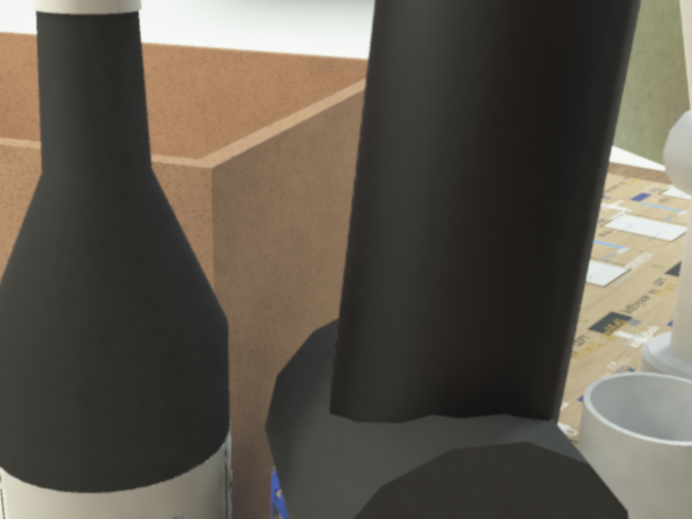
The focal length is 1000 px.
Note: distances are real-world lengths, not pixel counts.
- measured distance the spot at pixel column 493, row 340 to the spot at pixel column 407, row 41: 7.8 centimetres
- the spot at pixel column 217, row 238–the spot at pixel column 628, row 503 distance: 21.9 centimetres
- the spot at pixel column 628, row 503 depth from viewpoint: 44.3 centimetres
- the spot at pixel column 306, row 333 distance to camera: 49.9 centimetres
